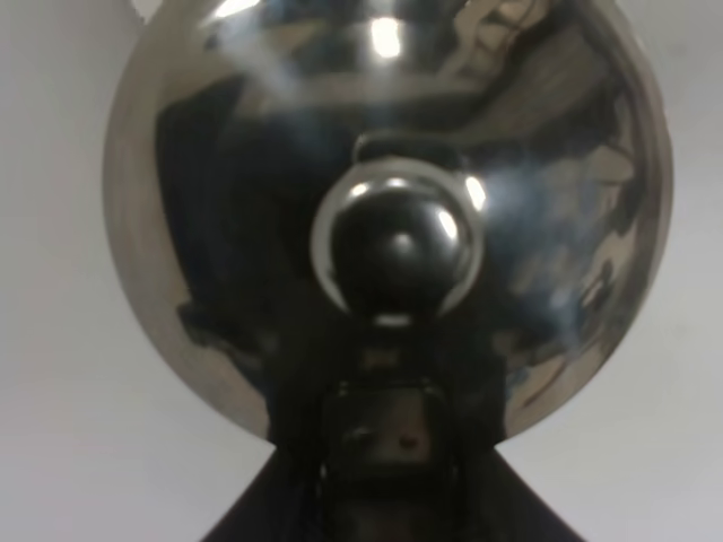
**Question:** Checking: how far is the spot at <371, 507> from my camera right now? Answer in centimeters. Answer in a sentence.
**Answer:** The camera sees the spot at <371, 507> at a depth of 8.9 cm.

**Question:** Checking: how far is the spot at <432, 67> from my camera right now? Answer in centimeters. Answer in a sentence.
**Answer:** The range from the camera to the spot at <432, 67> is 9.9 cm.

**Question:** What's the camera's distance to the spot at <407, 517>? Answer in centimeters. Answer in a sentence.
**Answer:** Measured from the camera, the spot at <407, 517> is 8.8 cm away.

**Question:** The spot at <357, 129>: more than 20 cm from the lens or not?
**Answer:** No

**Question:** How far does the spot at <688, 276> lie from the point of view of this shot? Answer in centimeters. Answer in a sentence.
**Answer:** The depth of the spot at <688, 276> is 23.5 cm.

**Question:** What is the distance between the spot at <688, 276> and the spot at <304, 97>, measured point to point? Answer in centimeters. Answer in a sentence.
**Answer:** Between the spot at <688, 276> and the spot at <304, 97>, the distance is 18.2 cm.

